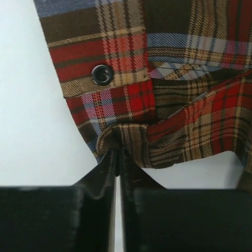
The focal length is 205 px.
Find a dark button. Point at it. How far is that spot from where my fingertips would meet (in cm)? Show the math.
Where the fingertips would meet: at (116, 147), depth ≈ 14.9 cm
Dark button: at (102, 73), depth ≈ 11.5 cm
Ahead = object depth − fingertip depth = 11.5 − 14.9 = -3.4 cm
Right of the fingertips ≈ -0.8 cm
Down from the fingertips ≈ -4.5 cm
Distance = √(ahead² + right² + down²) = √((-3.4)² + (-0.8)² + (-4.5)²) = 5.7 cm
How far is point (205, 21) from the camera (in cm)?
10.7
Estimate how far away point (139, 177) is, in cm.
8.9
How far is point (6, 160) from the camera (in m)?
0.159
